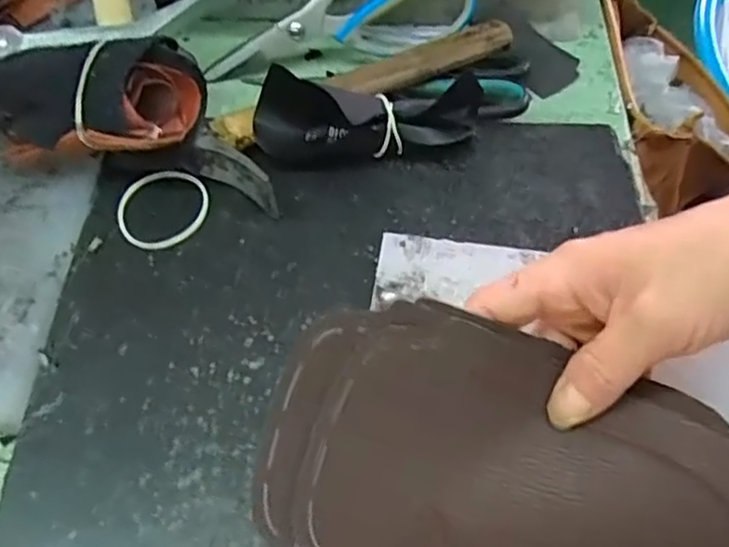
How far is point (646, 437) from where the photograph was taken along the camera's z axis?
0.794 ft

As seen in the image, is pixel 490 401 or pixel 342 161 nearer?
pixel 490 401

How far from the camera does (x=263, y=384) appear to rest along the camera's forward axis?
12.25 inches

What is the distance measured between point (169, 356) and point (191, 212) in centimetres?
8.6

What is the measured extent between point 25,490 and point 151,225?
141 millimetres

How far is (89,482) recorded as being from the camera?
0.944ft

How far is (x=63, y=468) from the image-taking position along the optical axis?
291mm

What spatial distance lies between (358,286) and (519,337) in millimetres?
109

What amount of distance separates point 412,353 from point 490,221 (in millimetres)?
139

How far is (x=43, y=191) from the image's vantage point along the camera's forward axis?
37.2cm

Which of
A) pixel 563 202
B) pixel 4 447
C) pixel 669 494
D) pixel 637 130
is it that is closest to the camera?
pixel 669 494

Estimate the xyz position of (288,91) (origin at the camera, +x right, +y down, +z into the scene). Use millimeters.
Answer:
(-41, -100, 368)

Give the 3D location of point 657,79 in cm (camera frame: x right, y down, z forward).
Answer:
(24.0, -15.8, 53.2)

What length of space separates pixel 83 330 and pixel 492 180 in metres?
0.227

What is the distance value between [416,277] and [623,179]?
14.9cm

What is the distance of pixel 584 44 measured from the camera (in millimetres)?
475

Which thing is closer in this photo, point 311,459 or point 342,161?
point 311,459

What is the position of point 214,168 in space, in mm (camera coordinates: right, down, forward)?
(-82, -58, 370)

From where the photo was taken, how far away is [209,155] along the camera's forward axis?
364 mm

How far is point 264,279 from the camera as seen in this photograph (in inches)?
13.54

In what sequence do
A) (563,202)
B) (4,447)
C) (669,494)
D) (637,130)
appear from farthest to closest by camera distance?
(637,130)
(563,202)
(4,447)
(669,494)

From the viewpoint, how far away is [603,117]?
0.437 m

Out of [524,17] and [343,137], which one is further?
[524,17]
